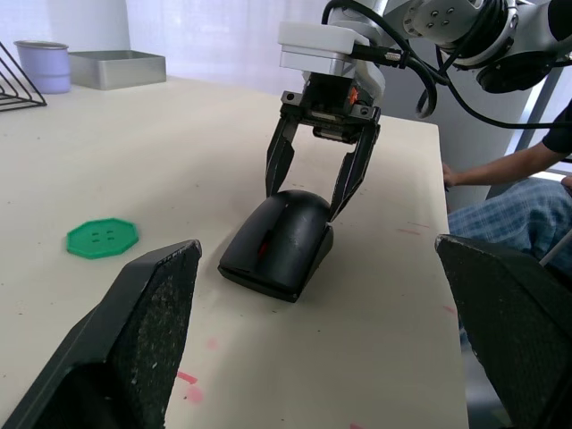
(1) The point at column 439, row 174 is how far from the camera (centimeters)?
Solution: 47.2 centimeters
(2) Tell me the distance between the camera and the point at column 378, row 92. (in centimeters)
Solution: 26.8 centimeters
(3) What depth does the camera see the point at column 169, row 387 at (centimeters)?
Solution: 7.6 centimeters
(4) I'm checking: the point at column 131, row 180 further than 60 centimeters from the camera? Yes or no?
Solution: No
